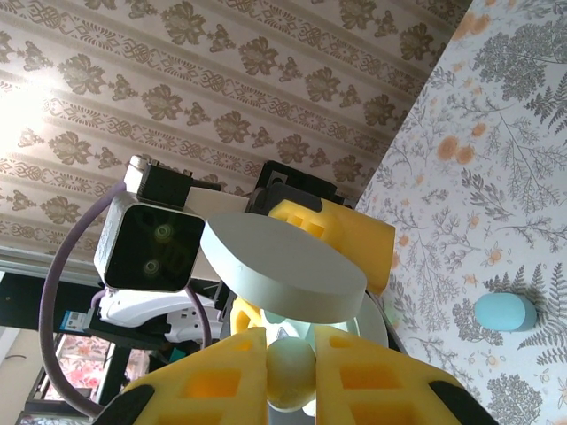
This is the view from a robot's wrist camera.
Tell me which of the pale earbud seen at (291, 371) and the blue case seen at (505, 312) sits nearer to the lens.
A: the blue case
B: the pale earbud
B: the pale earbud
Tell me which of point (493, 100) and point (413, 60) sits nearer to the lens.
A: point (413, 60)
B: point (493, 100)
B: point (493, 100)
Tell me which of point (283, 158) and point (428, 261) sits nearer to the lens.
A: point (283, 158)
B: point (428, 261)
B: point (428, 261)
